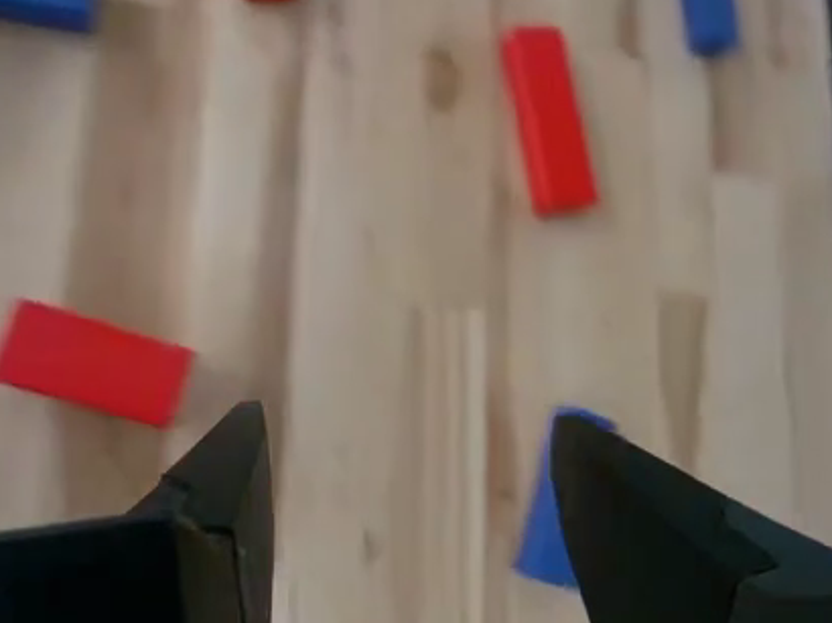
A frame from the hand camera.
the red block at 70,358 actual length ... 6.1 cm.
object width the red block at 70,358 ... 2.8 cm.
